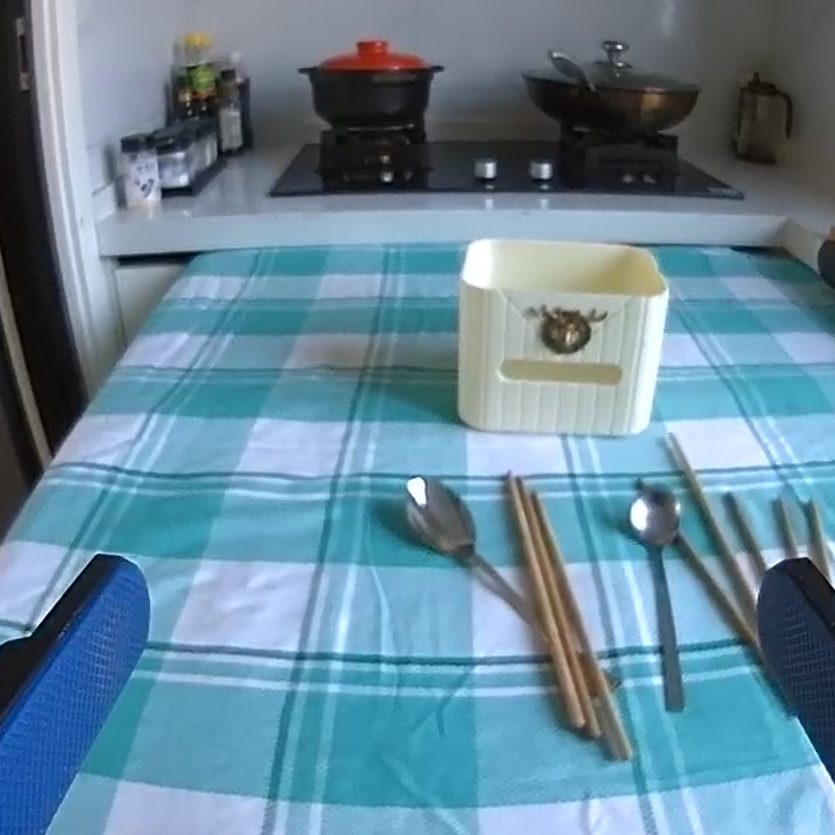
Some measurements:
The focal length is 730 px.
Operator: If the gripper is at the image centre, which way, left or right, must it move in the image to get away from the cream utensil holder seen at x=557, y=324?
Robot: left
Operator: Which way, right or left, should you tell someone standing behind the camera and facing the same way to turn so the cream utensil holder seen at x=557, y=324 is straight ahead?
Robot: right
